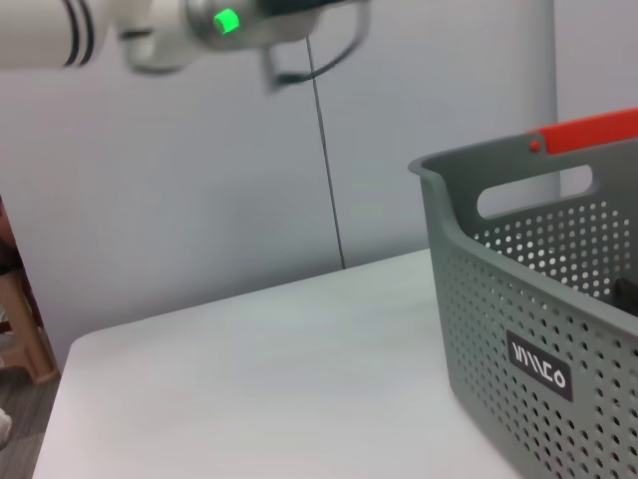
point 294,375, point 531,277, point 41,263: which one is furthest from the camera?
point 41,263

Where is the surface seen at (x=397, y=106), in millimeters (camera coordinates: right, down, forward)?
(97, -180, 806)

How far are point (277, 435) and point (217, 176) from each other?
0.388 meters

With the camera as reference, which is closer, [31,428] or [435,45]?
[435,45]

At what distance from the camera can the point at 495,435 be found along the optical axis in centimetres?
42.2

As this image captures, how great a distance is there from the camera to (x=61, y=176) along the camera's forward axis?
74.5cm

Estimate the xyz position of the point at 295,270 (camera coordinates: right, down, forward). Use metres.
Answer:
(-0.041, 0.041, 0.845)

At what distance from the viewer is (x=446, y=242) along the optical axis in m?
0.420

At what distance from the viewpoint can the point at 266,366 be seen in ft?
1.988

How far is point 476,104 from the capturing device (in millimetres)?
829

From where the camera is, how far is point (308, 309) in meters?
0.715

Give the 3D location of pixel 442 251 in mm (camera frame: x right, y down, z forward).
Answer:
(84, 7, 431)

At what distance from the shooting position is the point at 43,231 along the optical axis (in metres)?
0.759

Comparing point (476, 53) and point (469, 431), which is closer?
point (469, 431)

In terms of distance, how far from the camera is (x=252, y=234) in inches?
32.13

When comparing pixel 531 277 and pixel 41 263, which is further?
pixel 41 263

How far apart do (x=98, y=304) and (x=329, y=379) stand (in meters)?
0.386

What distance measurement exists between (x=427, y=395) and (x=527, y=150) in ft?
0.729

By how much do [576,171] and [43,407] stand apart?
1887 mm

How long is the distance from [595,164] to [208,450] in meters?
0.403

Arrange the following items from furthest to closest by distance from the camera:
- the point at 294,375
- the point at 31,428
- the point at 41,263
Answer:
the point at 31,428
the point at 41,263
the point at 294,375

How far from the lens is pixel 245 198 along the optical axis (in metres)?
0.800

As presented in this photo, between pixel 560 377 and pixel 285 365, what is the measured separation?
13.00 inches
